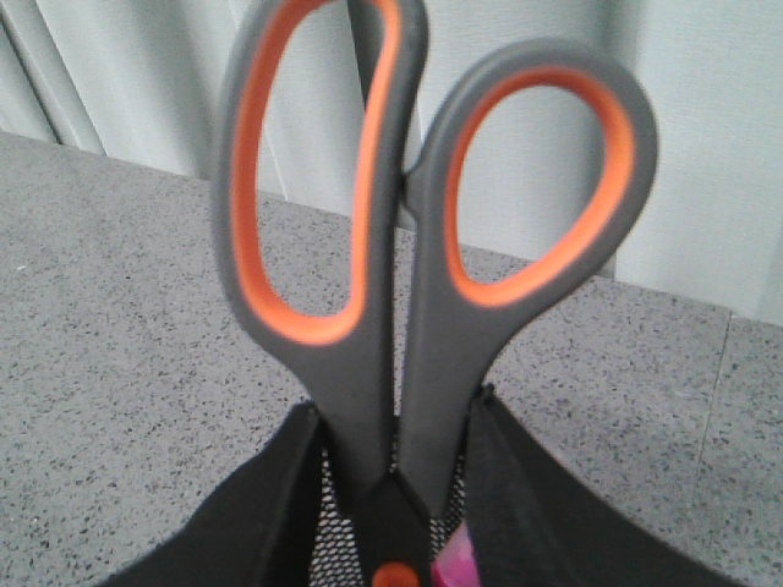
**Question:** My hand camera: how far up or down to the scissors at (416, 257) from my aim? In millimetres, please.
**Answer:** up: 41mm

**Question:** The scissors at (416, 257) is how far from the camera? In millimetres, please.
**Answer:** 95mm

